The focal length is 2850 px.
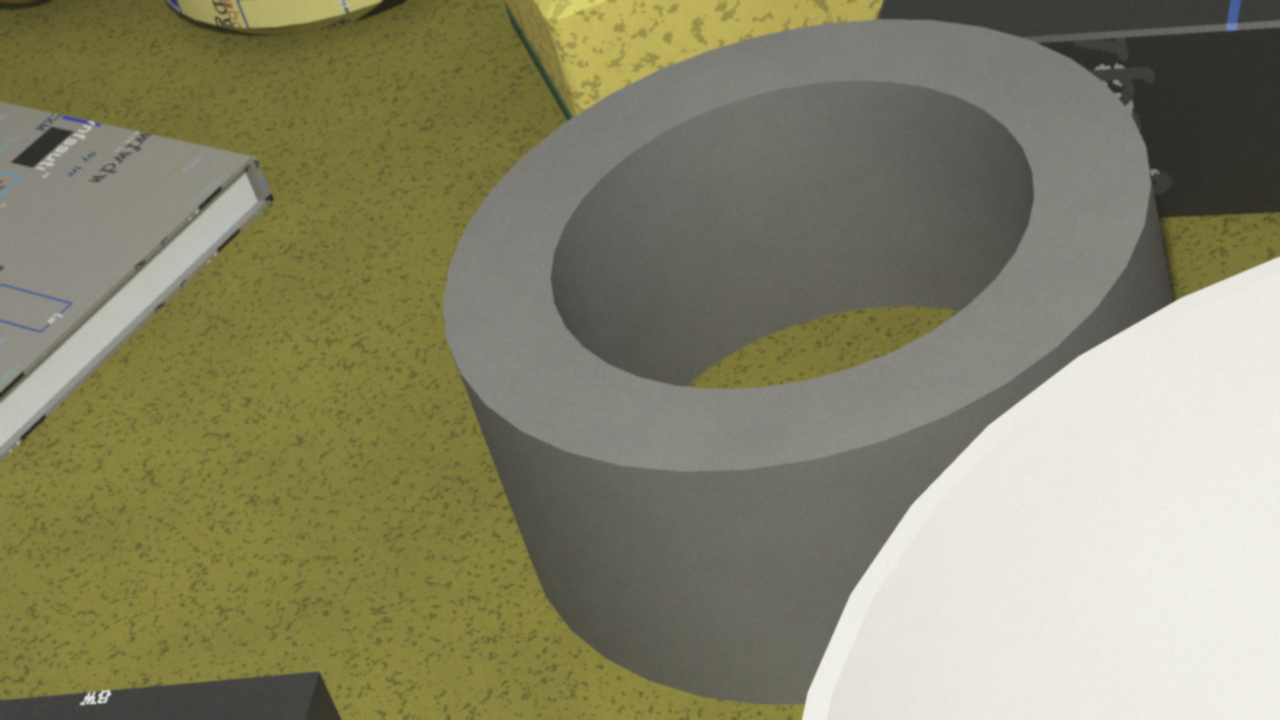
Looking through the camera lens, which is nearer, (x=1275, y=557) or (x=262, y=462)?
(x=1275, y=557)

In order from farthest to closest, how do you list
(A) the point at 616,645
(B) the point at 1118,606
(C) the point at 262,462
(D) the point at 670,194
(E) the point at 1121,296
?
(C) the point at 262,462
(D) the point at 670,194
(A) the point at 616,645
(E) the point at 1121,296
(B) the point at 1118,606

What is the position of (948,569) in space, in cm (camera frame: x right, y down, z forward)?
(3.9, 2.7, 36.3)

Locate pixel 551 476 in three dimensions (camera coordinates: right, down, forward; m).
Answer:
(-0.013, 0.017, 0.419)

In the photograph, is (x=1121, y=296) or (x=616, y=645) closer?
(x=1121, y=296)

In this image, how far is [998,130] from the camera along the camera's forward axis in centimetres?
44.8

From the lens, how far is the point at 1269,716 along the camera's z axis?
38.1 centimetres

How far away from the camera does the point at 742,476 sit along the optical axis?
0.398m

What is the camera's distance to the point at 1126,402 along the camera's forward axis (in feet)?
1.241

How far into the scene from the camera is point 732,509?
40.3cm

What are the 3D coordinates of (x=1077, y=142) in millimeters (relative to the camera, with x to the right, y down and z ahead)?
(67, -33, 436)

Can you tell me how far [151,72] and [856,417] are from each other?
27.2 cm

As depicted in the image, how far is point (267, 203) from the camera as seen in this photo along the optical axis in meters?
0.570

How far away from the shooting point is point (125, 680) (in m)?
0.470

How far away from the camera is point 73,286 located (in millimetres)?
544

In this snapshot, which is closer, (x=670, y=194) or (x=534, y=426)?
(x=534, y=426)

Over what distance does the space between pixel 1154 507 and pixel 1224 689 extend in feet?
0.085

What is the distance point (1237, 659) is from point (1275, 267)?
0.053 meters

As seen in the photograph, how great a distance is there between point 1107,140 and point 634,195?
0.080 metres

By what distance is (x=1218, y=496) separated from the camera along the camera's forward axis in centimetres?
38.4

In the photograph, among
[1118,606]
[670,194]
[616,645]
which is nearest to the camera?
[1118,606]

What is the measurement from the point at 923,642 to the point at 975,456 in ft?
0.085

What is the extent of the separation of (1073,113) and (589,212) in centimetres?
7.9
